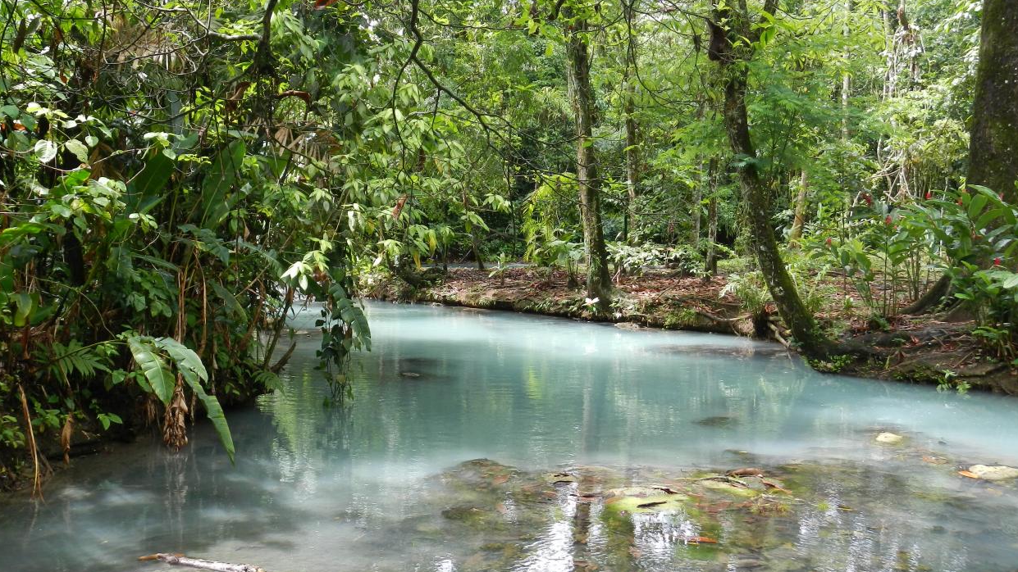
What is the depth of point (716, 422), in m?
6.592
